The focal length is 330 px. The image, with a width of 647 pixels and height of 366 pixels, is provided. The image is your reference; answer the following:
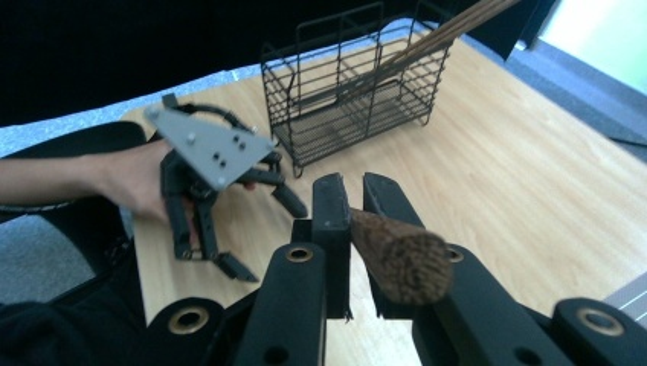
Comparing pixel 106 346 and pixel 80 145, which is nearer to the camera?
pixel 106 346

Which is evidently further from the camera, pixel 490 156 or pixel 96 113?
pixel 96 113

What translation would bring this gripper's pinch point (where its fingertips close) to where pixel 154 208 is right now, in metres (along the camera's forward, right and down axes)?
(0.176, -0.155, 0.016)

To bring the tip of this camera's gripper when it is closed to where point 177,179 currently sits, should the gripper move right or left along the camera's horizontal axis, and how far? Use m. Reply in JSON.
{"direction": "left", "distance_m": 0.127}

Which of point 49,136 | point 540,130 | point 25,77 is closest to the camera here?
point 540,130

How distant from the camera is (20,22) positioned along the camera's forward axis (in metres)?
0.933

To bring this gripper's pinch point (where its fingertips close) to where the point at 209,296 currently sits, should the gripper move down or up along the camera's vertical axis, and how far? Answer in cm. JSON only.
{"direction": "down", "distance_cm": 10.3}

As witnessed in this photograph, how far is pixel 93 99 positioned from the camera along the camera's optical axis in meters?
1.214

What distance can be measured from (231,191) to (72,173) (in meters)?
0.155

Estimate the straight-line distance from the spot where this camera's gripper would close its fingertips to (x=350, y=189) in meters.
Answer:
0.285

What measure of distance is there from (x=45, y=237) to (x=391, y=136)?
119.2 cm

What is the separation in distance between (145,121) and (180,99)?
0.204 ft

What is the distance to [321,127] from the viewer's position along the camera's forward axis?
0.465 metres

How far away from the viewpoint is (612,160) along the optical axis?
422mm

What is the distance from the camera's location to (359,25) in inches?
59.87

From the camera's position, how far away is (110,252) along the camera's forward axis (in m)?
0.452

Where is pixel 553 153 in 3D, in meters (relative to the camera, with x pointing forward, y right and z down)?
(0.432, 0.302, -0.038)

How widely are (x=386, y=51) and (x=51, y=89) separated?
115.8 cm

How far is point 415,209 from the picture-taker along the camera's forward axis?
14.85 inches

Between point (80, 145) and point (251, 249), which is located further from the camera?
point (80, 145)

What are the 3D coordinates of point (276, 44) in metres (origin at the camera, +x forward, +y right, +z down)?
(1.397, -0.194, -0.580)

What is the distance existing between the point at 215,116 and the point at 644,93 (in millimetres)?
1759

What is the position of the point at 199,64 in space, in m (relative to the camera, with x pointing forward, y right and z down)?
(1.296, -0.485, -0.461)

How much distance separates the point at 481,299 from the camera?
0.058m

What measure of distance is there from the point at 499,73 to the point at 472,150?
20.3 cm

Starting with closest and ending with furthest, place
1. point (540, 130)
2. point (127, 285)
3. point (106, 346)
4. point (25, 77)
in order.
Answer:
point (106, 346) → point (127, 285) → point (540, 130) → point (25, 77)

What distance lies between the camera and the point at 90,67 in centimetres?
111.2
